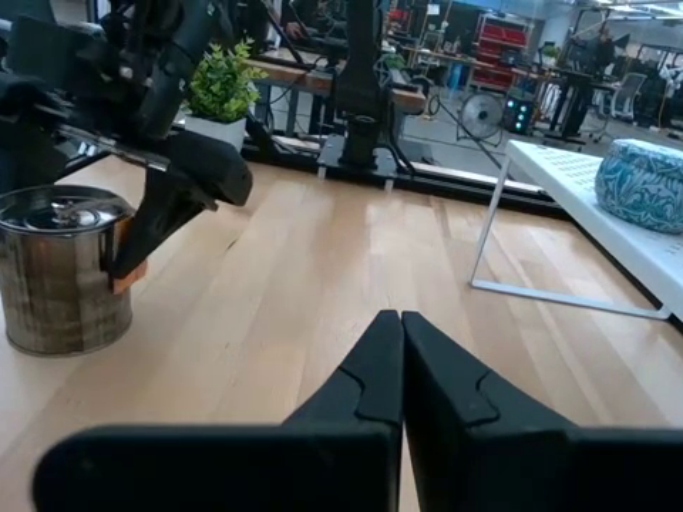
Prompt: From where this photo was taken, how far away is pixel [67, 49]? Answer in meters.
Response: 0.254

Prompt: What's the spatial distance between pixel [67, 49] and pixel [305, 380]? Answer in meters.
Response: 0.242

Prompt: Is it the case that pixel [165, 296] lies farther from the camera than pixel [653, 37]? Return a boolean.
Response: false

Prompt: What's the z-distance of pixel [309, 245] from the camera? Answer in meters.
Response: 0.503

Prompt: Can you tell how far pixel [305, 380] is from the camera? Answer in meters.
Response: 0.317

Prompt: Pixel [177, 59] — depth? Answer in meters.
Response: 0.297

